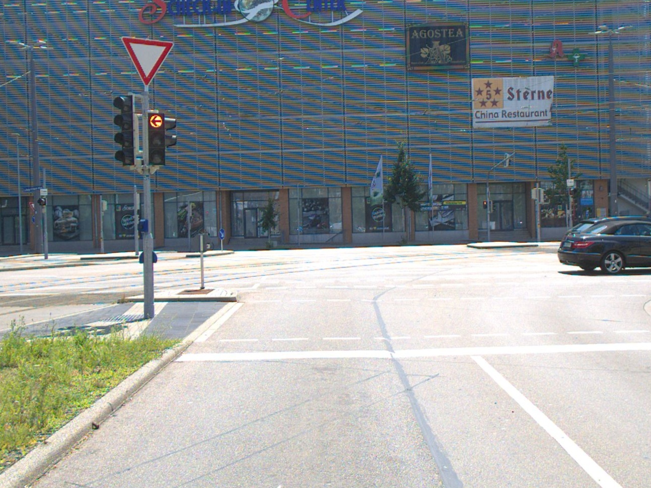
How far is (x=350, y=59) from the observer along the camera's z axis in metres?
68.6

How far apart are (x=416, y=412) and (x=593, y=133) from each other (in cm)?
6570

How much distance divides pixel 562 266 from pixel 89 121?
5422cm

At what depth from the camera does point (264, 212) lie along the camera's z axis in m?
60.1

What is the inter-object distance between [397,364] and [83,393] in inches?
144

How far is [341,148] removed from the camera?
68.8 metres

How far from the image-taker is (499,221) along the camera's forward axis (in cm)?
7103

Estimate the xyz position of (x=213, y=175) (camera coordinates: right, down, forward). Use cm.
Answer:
(-948, -555, 6955)

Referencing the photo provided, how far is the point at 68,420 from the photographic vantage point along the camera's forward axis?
20.5ft

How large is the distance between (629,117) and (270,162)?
100.0 feet

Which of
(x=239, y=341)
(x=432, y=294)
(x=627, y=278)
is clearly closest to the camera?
(x=239, y=341)

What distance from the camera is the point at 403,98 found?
68610 mm

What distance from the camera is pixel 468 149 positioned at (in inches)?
2693

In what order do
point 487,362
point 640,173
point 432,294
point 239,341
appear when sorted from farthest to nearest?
1. point 640,173
2. point 432,294
3. point 239,341
4. point 487,362

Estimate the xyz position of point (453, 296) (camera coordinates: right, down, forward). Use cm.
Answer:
(263, 104, 1674)

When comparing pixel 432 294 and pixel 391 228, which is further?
pixel 391 228

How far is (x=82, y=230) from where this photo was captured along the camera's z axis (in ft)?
232

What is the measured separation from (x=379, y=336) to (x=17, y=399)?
5548 mm

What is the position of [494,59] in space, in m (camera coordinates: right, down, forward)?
(14.24, -14.83, 68.11)

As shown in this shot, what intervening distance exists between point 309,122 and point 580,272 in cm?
4853

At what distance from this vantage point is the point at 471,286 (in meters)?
18.9

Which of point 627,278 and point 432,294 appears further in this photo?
point 627,278
